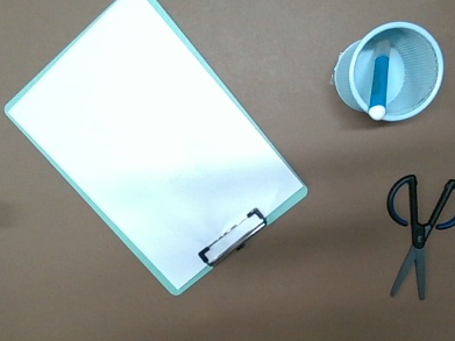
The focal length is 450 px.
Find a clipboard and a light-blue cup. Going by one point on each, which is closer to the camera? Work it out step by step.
Clipboard: at (129, 113), depth ≈ 52.9 cm
Light-blue cup: at (416, 58), depth ≈ 46.4 cm
Depths: 46.4 < 52.9
Answer: light-blue cup
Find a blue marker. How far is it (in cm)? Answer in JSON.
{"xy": [377, 104], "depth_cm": 41.8}
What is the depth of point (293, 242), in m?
0.57
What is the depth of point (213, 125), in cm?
53.1
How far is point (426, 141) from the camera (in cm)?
53.4
